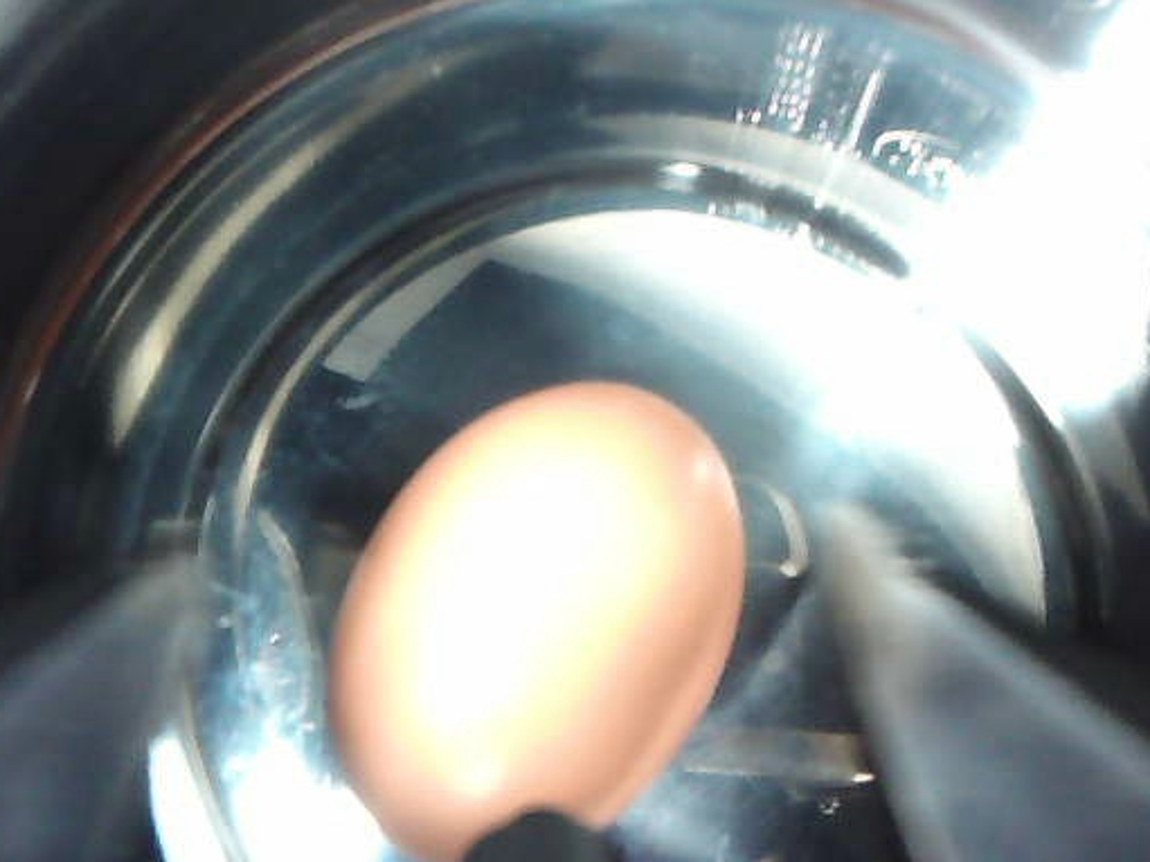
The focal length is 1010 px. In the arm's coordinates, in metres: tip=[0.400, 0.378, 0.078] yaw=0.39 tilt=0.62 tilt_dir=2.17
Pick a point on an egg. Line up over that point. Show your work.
Egg: pixel (543, 615)
Spot straight below the gripper: (525, 550)
Offset right in the picture ≈ 0.007 m
Offset up in the picture ≈ -0.007 m
Picture right, in the arm's axes = (cos(yaw), sin(yaw)) = (cos(0.39), sin(0.39)) = (0.925, 0.380)
Picture up, in the arm's axes = (-sin(yaw), cos(yaw)) = (-0.380, 0.925)
Move = offset right × picture right + offset up × picture up = 0.007 × (0.925, 0.380) + (-0.007) × (-0.380, 0.925) = (0.009, -0.004) m
Target = tip + move = (0.400, 0.378) + (0.009, -0.004) = (0.409, 0.374) m
Length of the move = √(0.009² + (-0.004)²) = 0.010 m
Lined up before the move (within 0.02 m)? 0.010 < 0.02, so yes
